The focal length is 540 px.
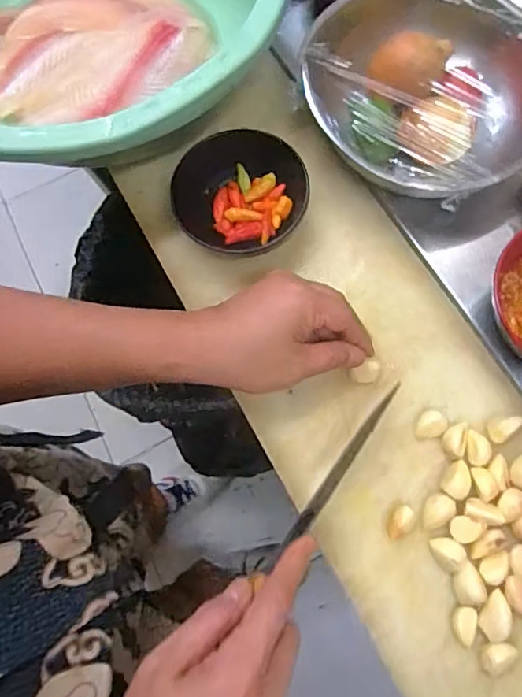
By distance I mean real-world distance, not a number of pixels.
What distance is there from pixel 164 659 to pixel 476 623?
0.712ft

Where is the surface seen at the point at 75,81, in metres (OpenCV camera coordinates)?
(-0.164, -0.247, 0.488)

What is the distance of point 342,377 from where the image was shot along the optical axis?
17.44 inches

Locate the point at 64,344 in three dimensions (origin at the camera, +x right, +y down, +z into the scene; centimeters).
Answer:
(-11.8, -0.7, 35.6)

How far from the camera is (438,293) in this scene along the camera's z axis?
17.16 inches

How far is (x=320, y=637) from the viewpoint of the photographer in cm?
138.9

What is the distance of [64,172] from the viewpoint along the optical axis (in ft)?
4.834

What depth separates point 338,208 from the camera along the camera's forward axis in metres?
0.464

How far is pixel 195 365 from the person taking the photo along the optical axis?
1.196ft

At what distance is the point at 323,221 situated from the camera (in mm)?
466

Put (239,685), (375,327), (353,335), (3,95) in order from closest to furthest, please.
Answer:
(239,685)
(353,335)
(375,327)
(3,95)

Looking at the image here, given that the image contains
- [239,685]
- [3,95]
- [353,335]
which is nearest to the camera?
[239,685]

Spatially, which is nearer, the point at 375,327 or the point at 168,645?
the point at 168,645

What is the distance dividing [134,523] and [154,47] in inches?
18.60

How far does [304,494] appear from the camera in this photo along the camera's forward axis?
0.424 meters

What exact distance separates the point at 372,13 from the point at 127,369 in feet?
1.214

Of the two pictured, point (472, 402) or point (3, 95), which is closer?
point (472, 402)

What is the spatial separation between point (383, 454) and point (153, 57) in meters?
0.414

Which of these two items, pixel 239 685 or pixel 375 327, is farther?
pixel 375 327

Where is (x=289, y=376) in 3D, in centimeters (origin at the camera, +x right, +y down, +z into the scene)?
(2.2, 1.5, 36.8)

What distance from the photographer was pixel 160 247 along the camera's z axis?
489 millimetres

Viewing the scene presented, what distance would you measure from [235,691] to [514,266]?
0.341 metres

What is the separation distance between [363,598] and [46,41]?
21.39 inches
